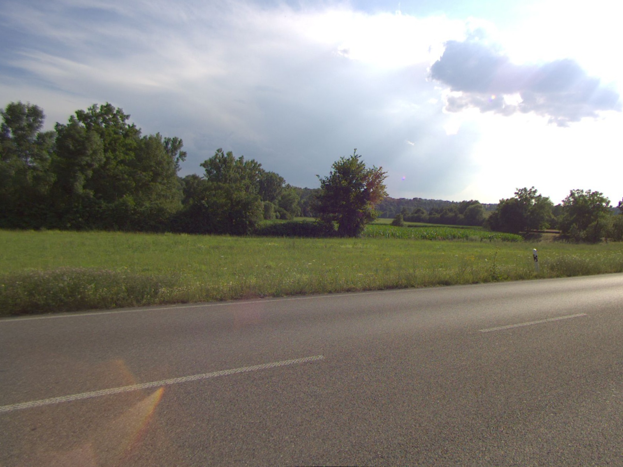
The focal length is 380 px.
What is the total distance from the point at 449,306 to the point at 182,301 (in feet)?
17.7

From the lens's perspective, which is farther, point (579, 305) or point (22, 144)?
point (22, 144)

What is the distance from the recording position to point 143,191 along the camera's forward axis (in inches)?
1514

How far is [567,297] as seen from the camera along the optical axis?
8.92 m

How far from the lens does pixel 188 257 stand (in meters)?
13.9

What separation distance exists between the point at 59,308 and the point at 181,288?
6.75 feet

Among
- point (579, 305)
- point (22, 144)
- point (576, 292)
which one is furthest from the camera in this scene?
point (22, 144)

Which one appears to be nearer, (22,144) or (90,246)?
(90,246)

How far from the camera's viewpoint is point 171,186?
1721 inches

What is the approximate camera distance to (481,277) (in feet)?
40.7

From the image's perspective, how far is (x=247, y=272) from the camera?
11.3 m

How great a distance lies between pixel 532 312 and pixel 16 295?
918 cm

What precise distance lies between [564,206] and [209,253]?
76.8 metres

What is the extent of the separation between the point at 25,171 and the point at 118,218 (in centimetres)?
1201

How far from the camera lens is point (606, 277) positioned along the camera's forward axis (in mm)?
13284

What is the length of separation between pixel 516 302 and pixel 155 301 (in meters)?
7.54

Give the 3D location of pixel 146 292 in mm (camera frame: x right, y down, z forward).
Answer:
(-3304, 1147, 7946)

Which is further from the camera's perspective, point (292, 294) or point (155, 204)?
point (155, 204)

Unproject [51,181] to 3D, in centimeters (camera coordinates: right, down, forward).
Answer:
(-2332, -450, 3604)

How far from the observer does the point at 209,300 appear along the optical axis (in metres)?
7.86

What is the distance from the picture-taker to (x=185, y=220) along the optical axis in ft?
123

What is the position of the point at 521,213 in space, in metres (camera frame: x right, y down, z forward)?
(39.69, -3.60, 70.19)

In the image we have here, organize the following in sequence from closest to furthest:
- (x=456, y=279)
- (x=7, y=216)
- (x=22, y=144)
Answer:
(x=456, y=279) < (x=7, y=216) < (x=22, y=144)
